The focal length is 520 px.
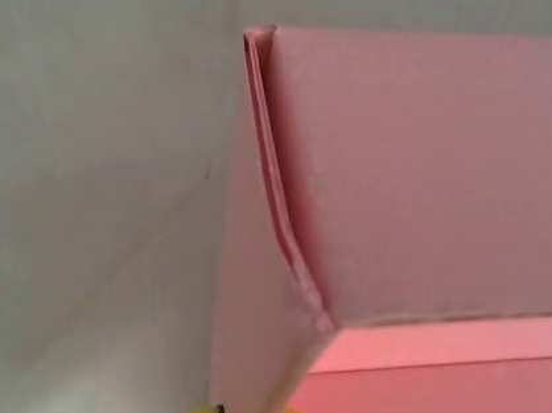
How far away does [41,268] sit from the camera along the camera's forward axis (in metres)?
0.12

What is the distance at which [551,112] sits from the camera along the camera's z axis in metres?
0.06

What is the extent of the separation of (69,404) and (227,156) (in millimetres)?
73

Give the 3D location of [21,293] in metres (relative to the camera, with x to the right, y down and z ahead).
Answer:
(-0.059, 0.020, 0.114)

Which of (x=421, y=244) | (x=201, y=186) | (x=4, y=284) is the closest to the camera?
(x=421, y=244)

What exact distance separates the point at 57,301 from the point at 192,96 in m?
0.06

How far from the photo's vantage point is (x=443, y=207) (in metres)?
0.05

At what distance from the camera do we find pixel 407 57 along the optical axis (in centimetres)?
6.5

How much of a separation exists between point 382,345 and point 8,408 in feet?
0.30

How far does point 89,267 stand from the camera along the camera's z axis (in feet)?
0.40

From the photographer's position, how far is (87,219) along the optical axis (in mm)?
121

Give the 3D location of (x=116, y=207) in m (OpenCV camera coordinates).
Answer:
(-0.039, 0.000, 0.124)

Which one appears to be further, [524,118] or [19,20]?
[19,20]

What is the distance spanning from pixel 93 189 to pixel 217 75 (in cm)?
4.3

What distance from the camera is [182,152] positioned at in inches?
5.17

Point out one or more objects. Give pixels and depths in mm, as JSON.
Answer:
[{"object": "paper box", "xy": [454, 177], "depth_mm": 55}]

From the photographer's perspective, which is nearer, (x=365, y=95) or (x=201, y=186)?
(x=365, y=95)

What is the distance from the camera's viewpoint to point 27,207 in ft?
0.38
